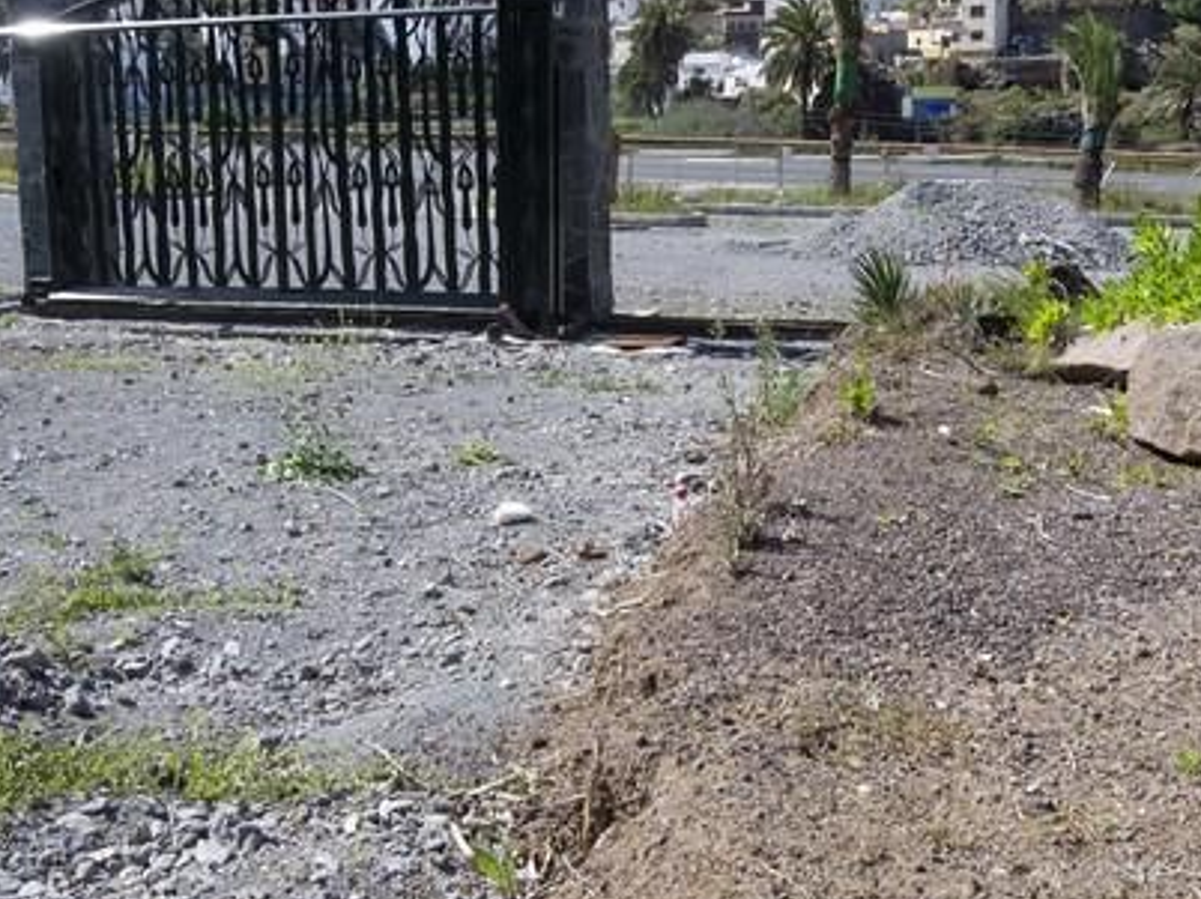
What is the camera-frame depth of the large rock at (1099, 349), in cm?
604.7
